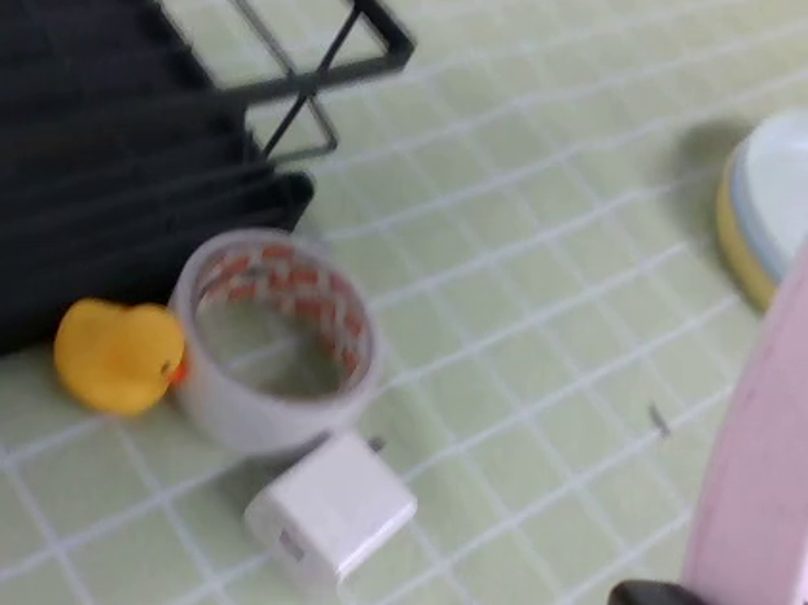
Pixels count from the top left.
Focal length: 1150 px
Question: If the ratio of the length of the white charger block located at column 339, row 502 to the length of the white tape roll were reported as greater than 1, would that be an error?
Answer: yes

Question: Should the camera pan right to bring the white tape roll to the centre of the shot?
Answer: no

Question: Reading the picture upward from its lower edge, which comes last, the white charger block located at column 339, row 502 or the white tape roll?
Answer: the white tape roll

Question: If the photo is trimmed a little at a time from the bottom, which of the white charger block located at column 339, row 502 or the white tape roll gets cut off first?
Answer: the white charger block

